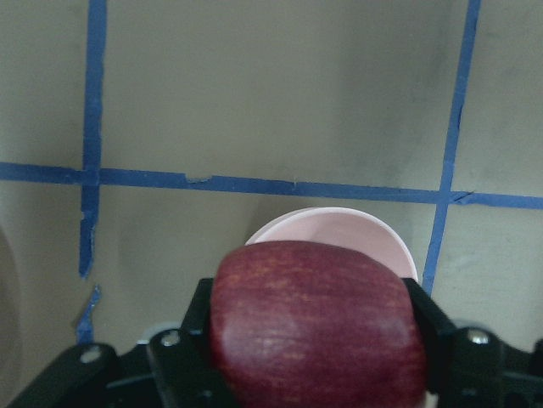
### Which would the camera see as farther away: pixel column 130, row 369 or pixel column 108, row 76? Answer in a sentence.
Pixel column 108, row 76 is the farther one.

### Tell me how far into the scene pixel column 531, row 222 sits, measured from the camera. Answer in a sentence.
It's about 12.7 inches away.

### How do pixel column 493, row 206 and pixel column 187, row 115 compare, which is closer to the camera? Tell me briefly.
Pixel column 187, row 115, by the look of it.

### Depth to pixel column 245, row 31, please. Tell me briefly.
Approximately 9.5 inches.

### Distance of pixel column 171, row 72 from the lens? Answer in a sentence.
It's about 9.3 inches away.

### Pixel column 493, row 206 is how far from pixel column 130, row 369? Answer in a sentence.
It comes to 11.7 inches.

